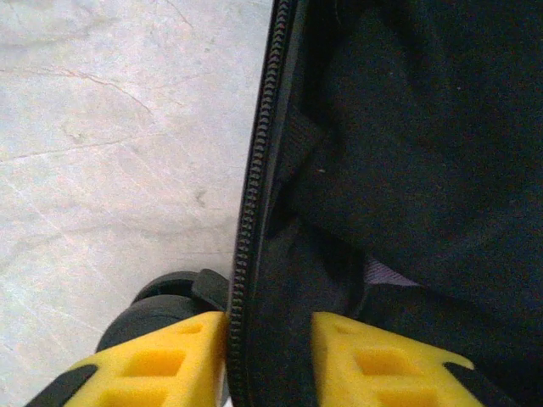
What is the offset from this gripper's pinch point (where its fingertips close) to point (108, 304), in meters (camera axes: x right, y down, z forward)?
(-0.084, 0.018, 0.081)

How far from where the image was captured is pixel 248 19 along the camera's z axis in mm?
189

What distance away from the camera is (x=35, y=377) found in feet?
0.553

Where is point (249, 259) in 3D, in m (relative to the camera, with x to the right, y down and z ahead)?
(-0.004, 0.012, 0.075)

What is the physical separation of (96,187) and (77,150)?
23 millimetres

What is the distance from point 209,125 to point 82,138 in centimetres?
6.8

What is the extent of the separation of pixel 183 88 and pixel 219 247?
9.0 centimetres

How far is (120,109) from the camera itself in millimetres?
180

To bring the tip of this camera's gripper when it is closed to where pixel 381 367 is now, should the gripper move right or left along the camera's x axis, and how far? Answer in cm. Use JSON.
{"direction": "right", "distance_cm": 2.4}

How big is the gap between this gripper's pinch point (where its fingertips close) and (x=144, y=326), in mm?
59

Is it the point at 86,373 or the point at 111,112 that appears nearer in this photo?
the point at 86,373

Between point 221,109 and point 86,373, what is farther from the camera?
point 221,109

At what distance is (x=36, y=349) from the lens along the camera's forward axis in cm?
16.9

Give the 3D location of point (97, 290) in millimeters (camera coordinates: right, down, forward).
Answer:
(-89, 45, 174)

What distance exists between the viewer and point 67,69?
0.179 metres

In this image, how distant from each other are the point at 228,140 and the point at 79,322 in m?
0.124

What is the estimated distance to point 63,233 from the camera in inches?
6.86

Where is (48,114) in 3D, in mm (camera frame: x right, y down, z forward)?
(-117, -48, 177)

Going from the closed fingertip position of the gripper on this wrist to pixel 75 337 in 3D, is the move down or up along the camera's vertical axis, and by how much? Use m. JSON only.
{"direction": "down", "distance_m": 0.034}

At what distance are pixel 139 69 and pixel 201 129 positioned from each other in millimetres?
47

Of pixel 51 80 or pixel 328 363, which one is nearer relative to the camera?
pixel 328 363

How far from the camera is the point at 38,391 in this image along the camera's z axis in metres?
0.168

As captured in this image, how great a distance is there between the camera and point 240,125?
0.607ft

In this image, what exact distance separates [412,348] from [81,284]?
0.166 meters

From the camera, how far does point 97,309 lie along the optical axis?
0.173m
